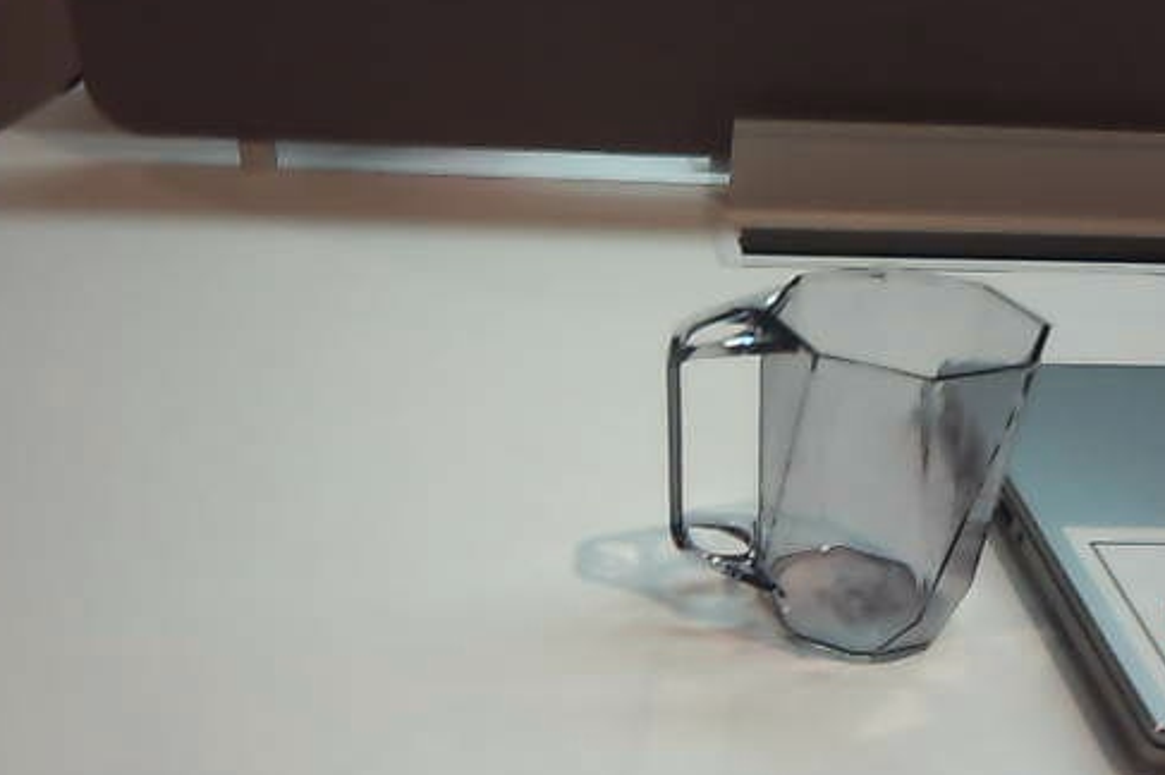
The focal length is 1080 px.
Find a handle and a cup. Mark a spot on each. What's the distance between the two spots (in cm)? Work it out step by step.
Handle: pixel (759, 336), depth ≈ 30.7 cm
Cup: pixel (893, 371), depth ≈ 28.3 cm
Gap across the image ≈ 3.5 cm
Depth gap = 30.7 − 28.3 = 2.4 cm
Total distance = √(gap across the image² + depth gap²) = √(3.5² + 2.4²) = 4.2 cm
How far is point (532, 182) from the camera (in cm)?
74.9
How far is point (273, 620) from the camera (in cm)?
35.0
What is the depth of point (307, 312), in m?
0.554
